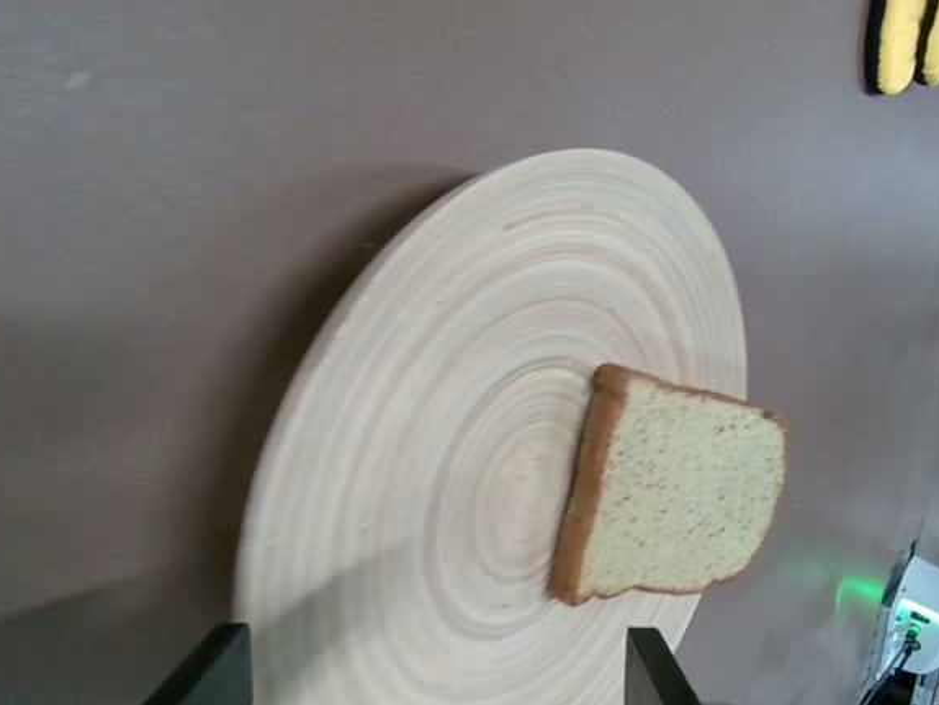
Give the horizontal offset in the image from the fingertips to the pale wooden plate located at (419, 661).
14mm left
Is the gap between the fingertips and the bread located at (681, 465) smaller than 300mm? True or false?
true
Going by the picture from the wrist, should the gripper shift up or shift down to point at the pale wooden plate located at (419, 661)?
down
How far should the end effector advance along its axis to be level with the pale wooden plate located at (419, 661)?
approx. 83mm
